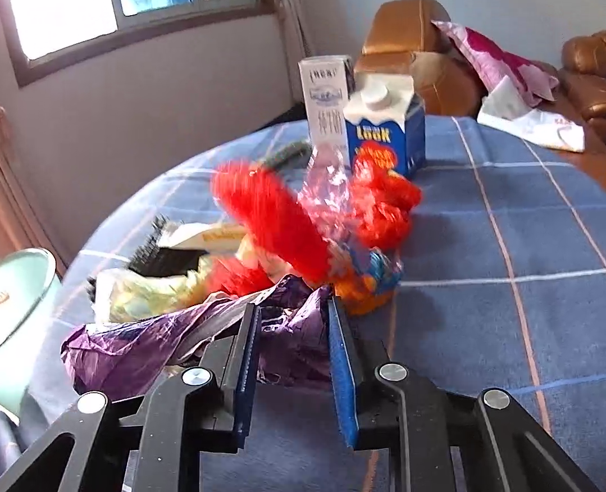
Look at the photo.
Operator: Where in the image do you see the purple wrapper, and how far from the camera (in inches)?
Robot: <159, 344>, 5 inches
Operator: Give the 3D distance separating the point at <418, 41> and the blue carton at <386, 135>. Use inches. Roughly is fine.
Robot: 41
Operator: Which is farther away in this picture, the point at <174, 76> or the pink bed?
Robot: Not found
